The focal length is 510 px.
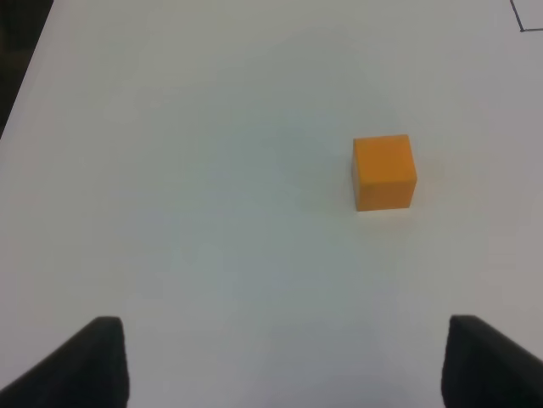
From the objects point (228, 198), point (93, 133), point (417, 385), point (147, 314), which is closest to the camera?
point (417, 385)

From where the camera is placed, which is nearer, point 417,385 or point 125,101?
point 417,385

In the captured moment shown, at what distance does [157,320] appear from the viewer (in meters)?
0.366

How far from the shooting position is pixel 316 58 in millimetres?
481

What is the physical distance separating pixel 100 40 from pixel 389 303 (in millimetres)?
377

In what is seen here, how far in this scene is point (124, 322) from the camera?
0.366m

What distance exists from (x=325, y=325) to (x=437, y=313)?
0.249ft

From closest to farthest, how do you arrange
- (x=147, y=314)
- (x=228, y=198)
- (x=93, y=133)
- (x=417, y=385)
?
1. (x=417, y=385)
2. (x=147, y=314)
3. (x=228, y=198)
4. (x=93, y=133)

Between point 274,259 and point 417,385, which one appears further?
point 274,259

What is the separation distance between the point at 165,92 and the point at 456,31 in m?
0.275

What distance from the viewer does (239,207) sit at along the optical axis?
407 mm

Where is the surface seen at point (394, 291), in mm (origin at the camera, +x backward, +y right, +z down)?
(-361, 86, 63)

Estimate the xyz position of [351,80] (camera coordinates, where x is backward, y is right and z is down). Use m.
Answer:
(-0.464, 0.073, -0.108)

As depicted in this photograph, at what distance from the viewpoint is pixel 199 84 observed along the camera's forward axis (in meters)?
0.477

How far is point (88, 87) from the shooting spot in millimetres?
487

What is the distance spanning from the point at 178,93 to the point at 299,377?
0.894 feet

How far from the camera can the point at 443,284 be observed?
1.186ft

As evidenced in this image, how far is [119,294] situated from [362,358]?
178 millimetres

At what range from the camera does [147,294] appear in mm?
376

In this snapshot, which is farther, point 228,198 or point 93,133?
point 93,133

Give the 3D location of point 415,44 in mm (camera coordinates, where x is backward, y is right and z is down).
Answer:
(-478, 133, -144)

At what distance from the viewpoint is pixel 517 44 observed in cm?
46.7
